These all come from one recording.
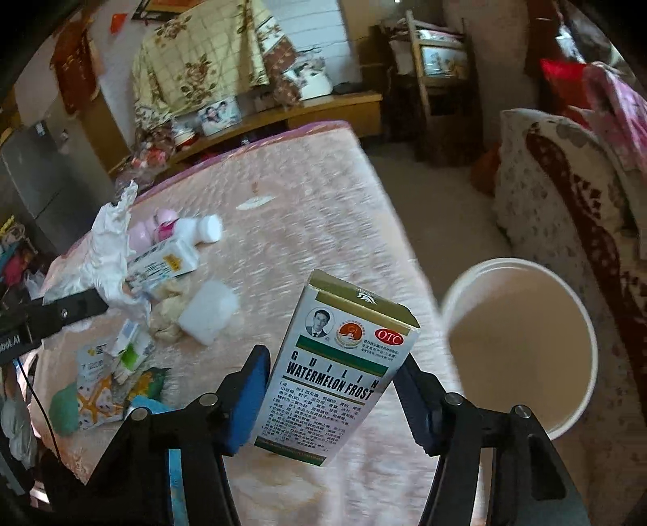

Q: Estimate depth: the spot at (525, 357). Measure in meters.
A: 0.364
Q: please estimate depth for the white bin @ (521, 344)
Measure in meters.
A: 0.368
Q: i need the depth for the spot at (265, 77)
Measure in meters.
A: 0.956
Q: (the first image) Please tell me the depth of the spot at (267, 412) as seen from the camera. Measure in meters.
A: 0.102
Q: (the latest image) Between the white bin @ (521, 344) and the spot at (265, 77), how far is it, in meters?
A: 1.542
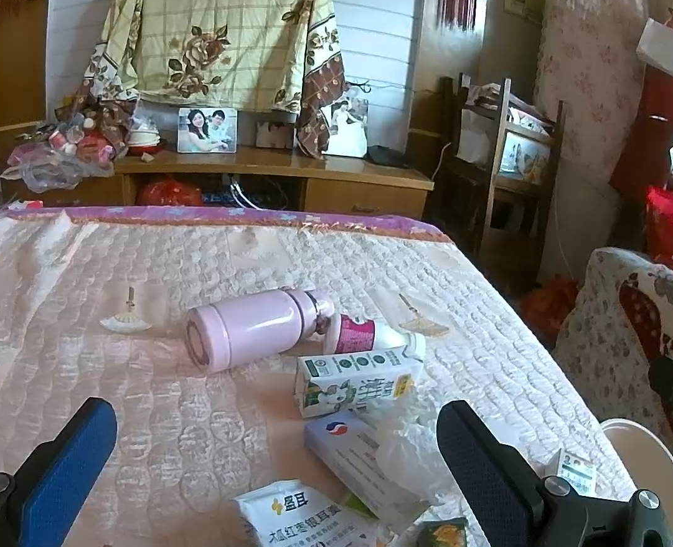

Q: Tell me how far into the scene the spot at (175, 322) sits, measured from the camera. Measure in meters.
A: 0.425
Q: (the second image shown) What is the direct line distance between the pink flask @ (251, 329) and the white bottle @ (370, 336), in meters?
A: 0.122
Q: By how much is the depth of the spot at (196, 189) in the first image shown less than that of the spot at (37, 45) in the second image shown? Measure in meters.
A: 0.630
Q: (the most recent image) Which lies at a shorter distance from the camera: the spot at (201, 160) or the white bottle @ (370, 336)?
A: white bottle @ (370, 336)
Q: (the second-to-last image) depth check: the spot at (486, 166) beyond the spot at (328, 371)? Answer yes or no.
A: Yes.
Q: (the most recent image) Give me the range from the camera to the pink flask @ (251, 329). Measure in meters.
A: 0.356
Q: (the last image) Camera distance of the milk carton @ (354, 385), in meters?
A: 0.330
